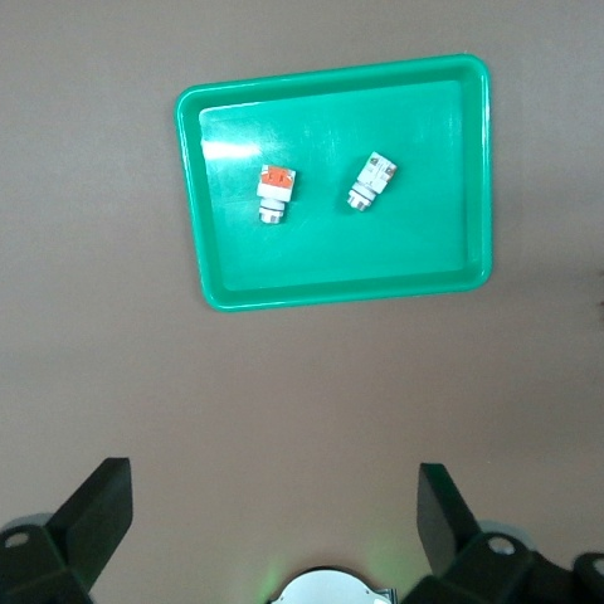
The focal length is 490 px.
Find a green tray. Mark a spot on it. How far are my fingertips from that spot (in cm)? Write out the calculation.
Where the fingertips would meet: at (275, 491), depth ≈ 16.4 cm
Green tray: at (418, 112), depth ≈ 53.9 cm
Ahead = object depth - fingertip depth = 53.9 - 16.4 = 37.5 cm
Right of the fingertips ≈ 13.5 cm
Down from the fingertips ≈ -27.8 cm
Distance = sqrt(ahead^2 + right^2 + down^2) = sqrt(37.5^2 + 13.5^2 + (-27.8)^2) = 48.6 cm
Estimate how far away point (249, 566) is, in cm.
71.3
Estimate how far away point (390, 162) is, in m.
0.527
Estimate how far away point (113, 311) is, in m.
0.613
